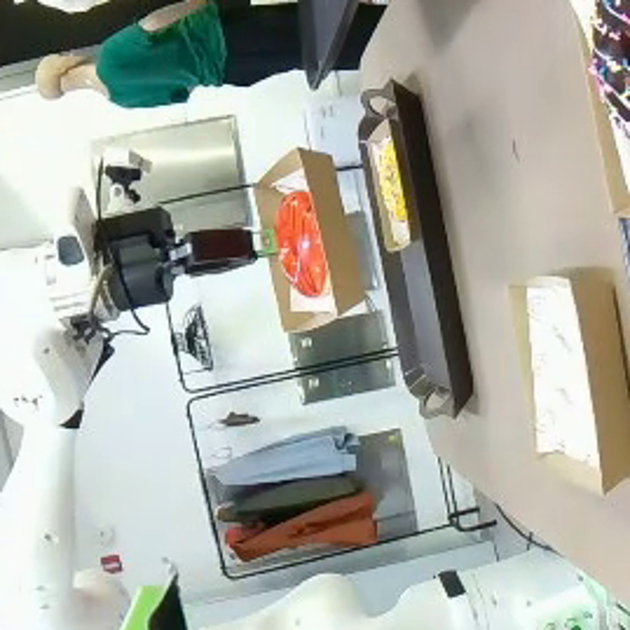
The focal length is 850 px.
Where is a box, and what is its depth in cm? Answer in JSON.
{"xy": [579, 293], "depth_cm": 53.2}
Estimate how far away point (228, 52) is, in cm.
272.9
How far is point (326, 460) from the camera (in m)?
4.50
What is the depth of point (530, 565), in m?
1.10
